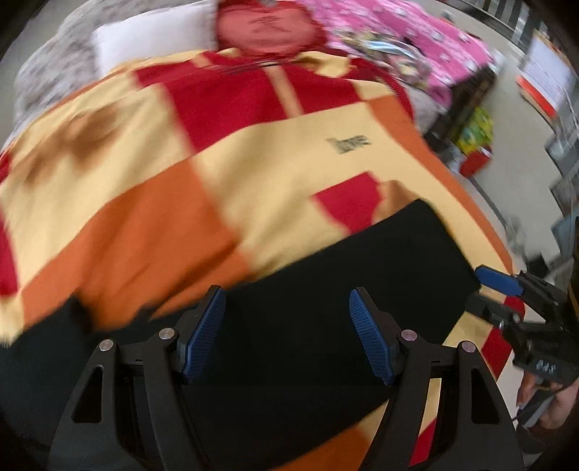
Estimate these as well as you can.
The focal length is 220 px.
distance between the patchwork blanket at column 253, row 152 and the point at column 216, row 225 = 8.3 cm.
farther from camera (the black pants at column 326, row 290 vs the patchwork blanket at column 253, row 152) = The patchwork blanket.
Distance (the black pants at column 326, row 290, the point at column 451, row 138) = 152.2 cm.
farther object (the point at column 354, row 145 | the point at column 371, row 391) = The point at column 354, row 145.
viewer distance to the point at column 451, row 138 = 104.1 cm.
